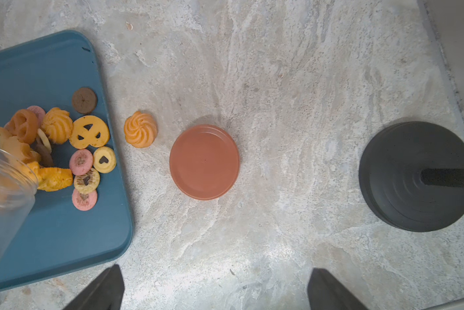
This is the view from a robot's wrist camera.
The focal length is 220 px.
Query: I'm curious, which is larger in real life, the cookies or the reddish-brown lid?
Result: the reddish-brown lid
Query: Compared to the reddish-brown lid, is the cookies more to the left or to the right in this photo?
Result: left
